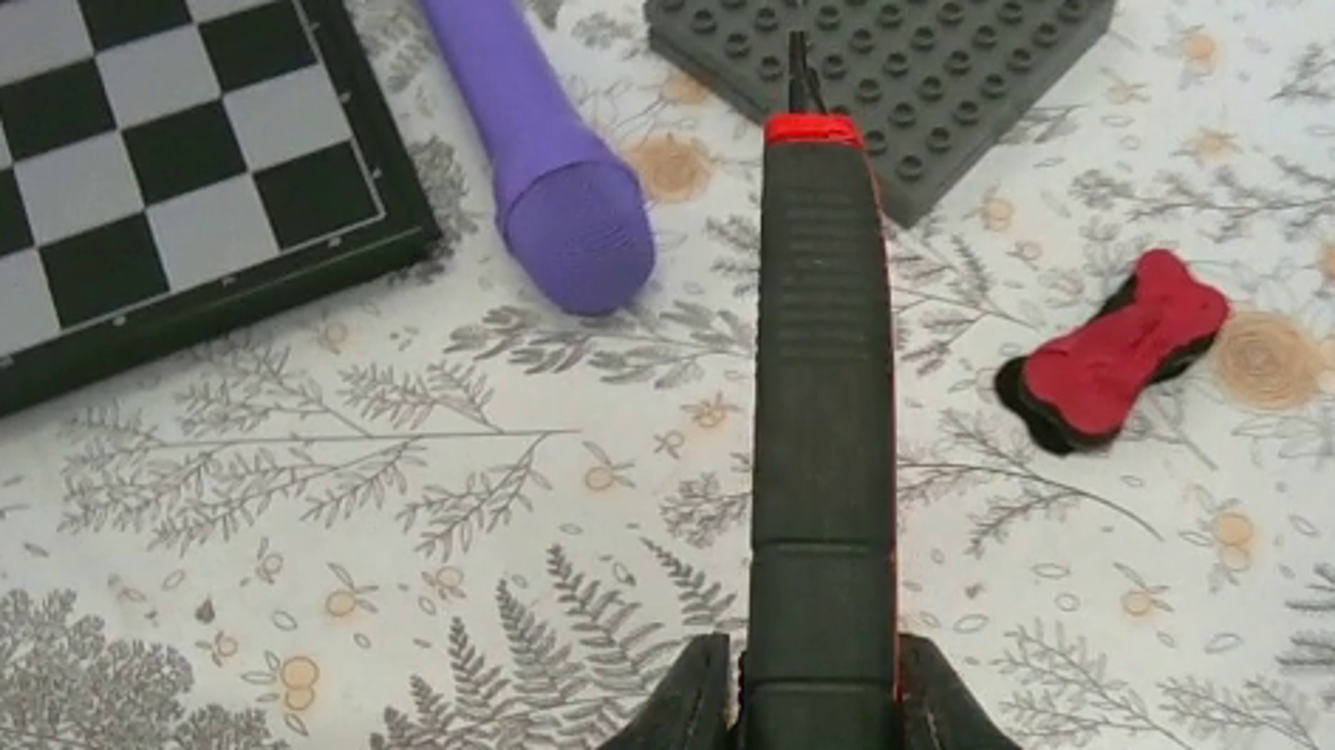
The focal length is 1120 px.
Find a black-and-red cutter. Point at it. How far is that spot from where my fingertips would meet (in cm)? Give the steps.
Where the fingertips would meet: pixel (819, 665), depth ≈ 14.9 cm
Black-and-red cutter: pixel (824, 397), depth ≈ 12.8 cm
Forward = object depth − fingertip depth = 12.8 − 14.9 = -2.1 cm
Right of the fingertips ≈ 0.1 cm
Down from the fingertips ≈ -3.3 cm
Straight-line distance = √(forward² + right² + down²) = √((-2.1)² + 0.1² + (-3.3)²) = 3.9 cm
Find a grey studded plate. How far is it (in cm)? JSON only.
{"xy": [900, 1], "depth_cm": 40.8}
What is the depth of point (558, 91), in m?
0.371
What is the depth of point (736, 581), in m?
0.350
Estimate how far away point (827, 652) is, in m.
0.119
